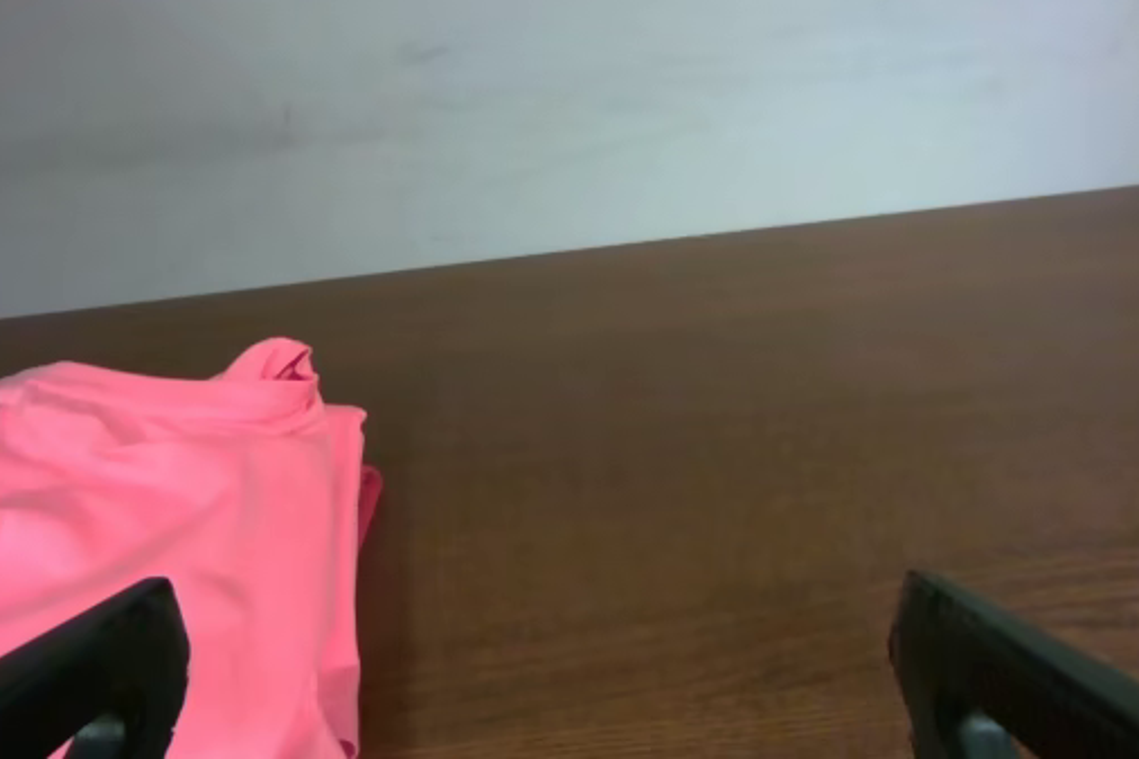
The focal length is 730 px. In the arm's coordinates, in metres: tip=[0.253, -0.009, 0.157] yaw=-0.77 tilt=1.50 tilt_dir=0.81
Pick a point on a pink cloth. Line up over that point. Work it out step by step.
Pink cloth: pixel (104, 478)
Going straight down, the gripper lands: below the image
Offset right in the image ≈ -0.180 m
Offset up in the image ≈ 0.154 m
Image right, in the arm's axes = (cos(yaw), sin(yaw)) = (cos(-0.77), sin(-0.77)) = (0.718, -0.696)
Image up, in the arm's axes = (-sin(yaw), cos(yaw)) = (0.696, 0.718)
Move = offset right · image right + offset up · image up = -0.180 · (0.718, -0.696) + 0.154 · (0.696, 0.718) = (-0.022, 0.236) m
New position = tip + move = (0.253, -0.009) + (-0.022, 0.236) = (0.231, 0.227) m
Distance to move = √((-0.022)² + 0.236²) = 0.237 m
Lined up before moving (within 0.02 m)? 0.237 ≥ 0.02, so no
